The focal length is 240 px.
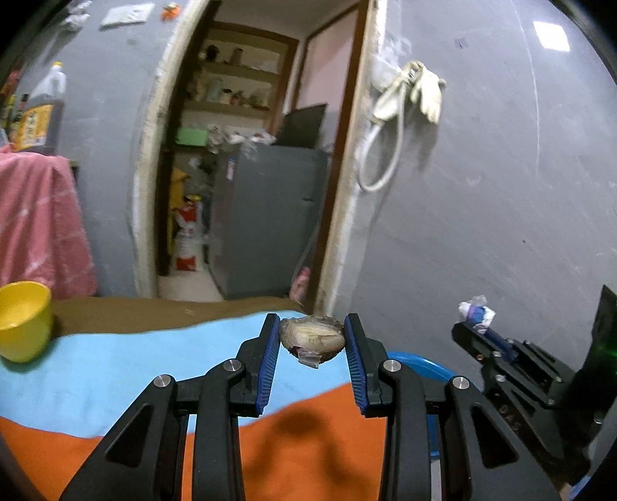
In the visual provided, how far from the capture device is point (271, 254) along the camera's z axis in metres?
1.221

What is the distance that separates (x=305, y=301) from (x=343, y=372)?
2.914 ft

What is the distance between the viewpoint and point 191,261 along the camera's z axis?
4.835 ft

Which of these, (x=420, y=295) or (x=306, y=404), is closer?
(x=306, y=404)

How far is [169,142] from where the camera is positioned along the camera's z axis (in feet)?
3.769

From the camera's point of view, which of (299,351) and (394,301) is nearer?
(299,351)

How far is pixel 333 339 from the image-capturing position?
108 millimetres

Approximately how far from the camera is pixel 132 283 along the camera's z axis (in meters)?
0.581

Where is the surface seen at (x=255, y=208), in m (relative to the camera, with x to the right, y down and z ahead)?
(-0.255, -0.241, 1.084)

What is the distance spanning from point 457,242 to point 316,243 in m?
0.587

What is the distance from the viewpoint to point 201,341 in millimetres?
254

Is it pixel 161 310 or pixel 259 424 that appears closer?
pixel 259 424

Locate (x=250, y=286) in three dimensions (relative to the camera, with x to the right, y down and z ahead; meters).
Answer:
(-0.317, 0.143, 1.237)

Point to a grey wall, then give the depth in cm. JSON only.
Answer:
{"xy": [501, 192], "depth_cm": 46.6}

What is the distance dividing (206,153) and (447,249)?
5.210 ft

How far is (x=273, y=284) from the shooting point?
1298 millimetres

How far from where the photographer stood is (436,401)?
6.0cm

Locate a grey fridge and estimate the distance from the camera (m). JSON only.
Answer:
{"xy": [266, 219], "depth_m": 1.134}

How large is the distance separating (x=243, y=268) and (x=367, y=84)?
1028 millimetres

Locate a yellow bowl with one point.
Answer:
(21, 323)
